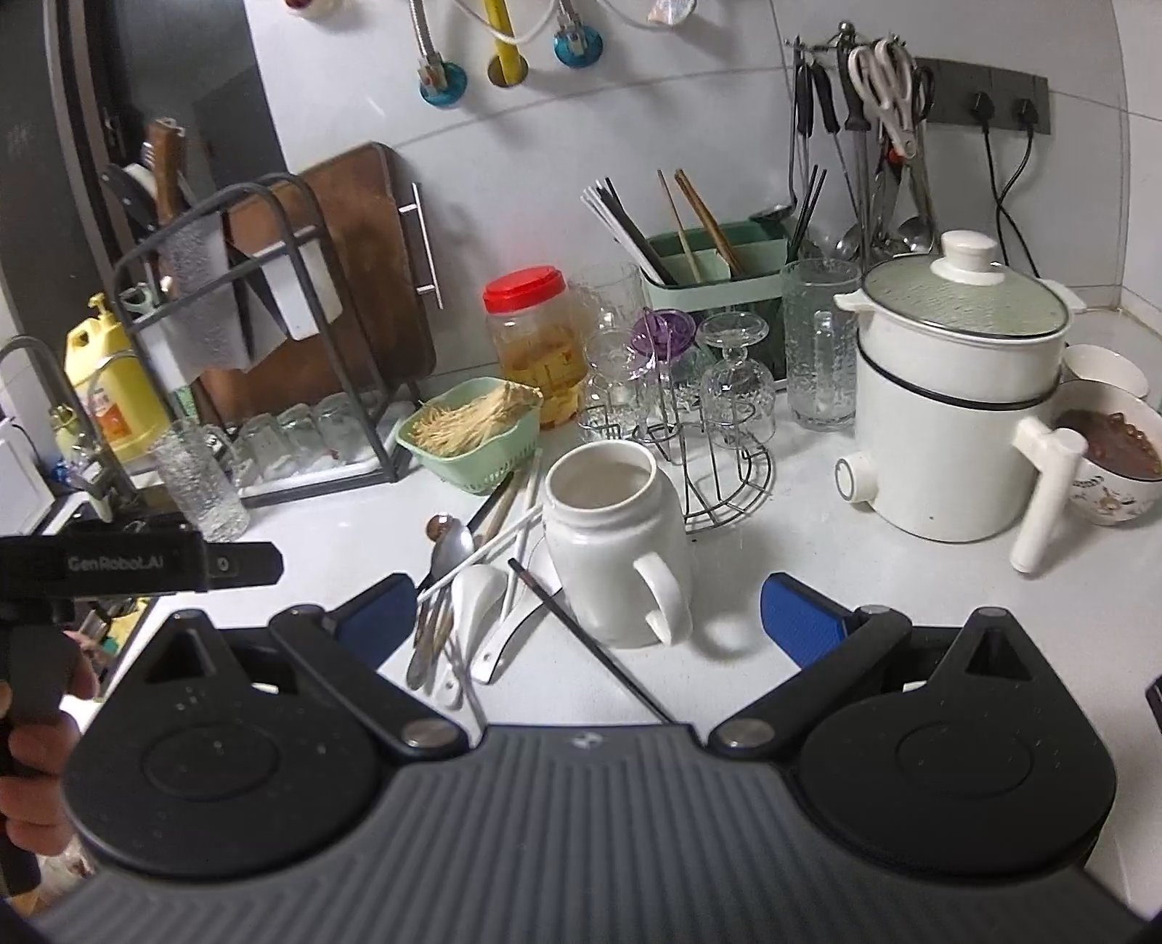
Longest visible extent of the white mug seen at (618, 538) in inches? about 5.5 inches
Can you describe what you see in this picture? A gripper with blue-tipped jaws faces a cluttered white kitchen counter with a white ceramic mug, scattered utensils, glassware on racks, a cutting board and a white electric pot.
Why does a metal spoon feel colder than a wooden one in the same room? Metal conducts heat away from your hand faster than wood does, so it feels colder even at the same temperature.
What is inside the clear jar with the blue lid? The clear jar's lid is red, not blue, and it holds an amber-coloured liquid.
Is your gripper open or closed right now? My gripper is open, with its two blue-tipped jaws spread wide apart.
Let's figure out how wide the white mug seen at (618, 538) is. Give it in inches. about 3.3 inches
